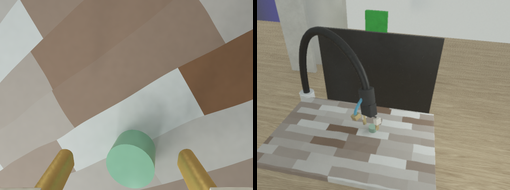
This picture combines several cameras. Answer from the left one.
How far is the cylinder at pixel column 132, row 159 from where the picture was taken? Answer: 10.9 centimeters
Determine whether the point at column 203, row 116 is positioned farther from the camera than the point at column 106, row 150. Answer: no
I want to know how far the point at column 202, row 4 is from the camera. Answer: 9.8 centimeters
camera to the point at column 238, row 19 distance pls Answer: 9.4 centimeters
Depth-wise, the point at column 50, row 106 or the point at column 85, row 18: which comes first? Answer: the point at column 85, row 18
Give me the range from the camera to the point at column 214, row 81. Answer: 10.6 centimeters
